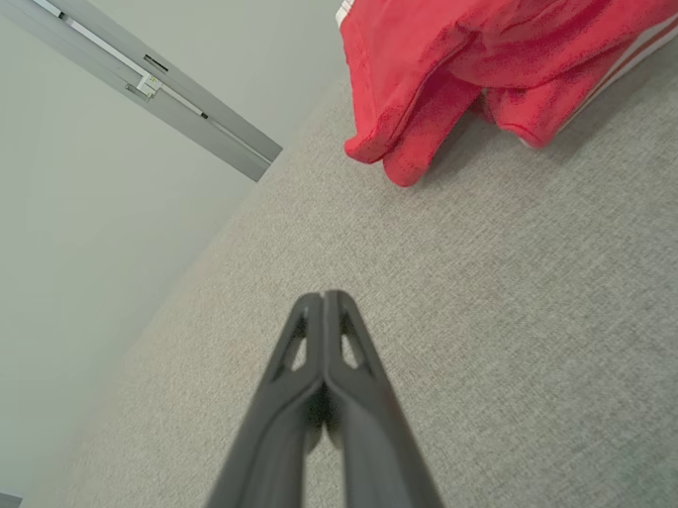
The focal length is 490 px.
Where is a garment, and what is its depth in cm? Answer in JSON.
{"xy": [511, 5], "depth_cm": 16.5}
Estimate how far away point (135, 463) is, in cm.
37.6
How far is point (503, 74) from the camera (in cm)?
19.3
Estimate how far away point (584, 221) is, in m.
0.18
